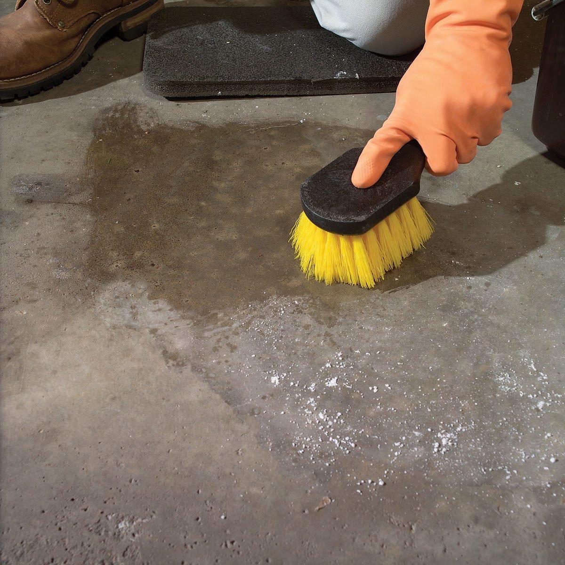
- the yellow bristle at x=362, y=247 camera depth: 69 centimetres
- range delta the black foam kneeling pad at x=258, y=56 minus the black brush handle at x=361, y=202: 29 centimetres
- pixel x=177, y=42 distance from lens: 99 centimetres
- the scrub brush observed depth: 66 centimetres
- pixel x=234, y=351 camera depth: 67 centimetres
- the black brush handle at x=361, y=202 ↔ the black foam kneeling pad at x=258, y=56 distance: 36 centimetres
